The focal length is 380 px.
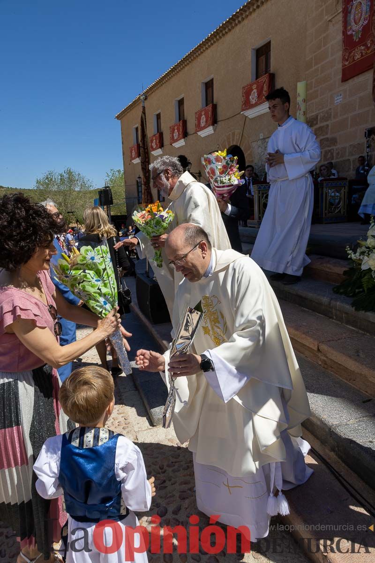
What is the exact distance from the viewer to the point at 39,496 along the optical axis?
1888 millimetres

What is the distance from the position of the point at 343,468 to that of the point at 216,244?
7.53 ft

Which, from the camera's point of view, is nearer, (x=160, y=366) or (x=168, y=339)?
(x=160, y=366)

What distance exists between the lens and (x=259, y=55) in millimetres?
11578

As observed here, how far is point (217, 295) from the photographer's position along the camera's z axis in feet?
6.96

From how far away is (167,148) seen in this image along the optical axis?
1895 cm

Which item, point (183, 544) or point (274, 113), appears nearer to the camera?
point (183, 544)

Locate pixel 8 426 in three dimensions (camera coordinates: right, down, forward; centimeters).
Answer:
(-86, 70, 181)

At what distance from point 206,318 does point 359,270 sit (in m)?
2.10

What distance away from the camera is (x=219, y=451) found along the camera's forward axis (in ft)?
6.81

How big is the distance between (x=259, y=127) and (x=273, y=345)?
1116cm

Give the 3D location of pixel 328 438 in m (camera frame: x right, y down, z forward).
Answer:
(0.91, 1.02, 2.44)

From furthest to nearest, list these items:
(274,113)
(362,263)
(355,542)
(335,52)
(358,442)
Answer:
(335,52) > (274,113) > (362,263) > (358,442) > (355,542)

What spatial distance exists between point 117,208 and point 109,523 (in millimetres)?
45870

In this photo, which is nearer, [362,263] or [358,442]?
[358,442]

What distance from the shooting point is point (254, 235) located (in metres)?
7.33

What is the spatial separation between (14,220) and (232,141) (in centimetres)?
1267

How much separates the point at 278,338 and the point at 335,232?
4.41m

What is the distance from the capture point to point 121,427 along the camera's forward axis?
343 centimetres

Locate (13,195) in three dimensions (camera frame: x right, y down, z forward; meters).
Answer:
(-0.86, -0.42, 1.86)

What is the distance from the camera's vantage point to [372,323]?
3.25 m

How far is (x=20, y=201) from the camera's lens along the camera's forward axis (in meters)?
1.84

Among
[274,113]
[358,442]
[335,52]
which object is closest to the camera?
[358,442]
